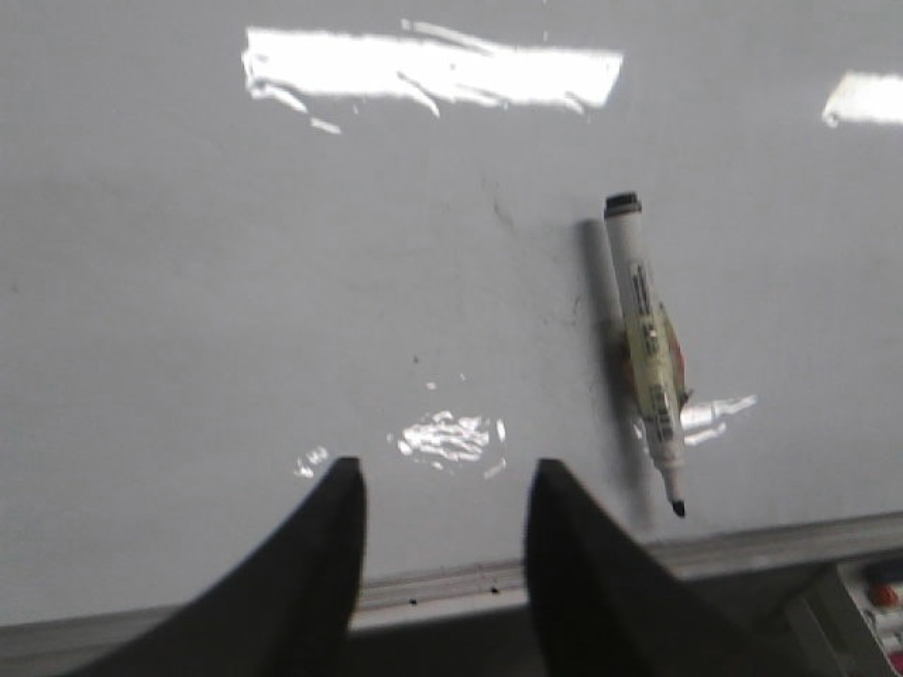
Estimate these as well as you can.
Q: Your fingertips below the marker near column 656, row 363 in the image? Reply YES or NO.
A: YES.
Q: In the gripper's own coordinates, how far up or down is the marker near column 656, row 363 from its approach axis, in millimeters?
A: Down by 47 millimeters.
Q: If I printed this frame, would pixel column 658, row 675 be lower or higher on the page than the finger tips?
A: Lower.
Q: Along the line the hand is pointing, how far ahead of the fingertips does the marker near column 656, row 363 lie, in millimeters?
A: 157 millimeters.
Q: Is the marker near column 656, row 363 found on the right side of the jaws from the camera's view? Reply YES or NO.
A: YES.
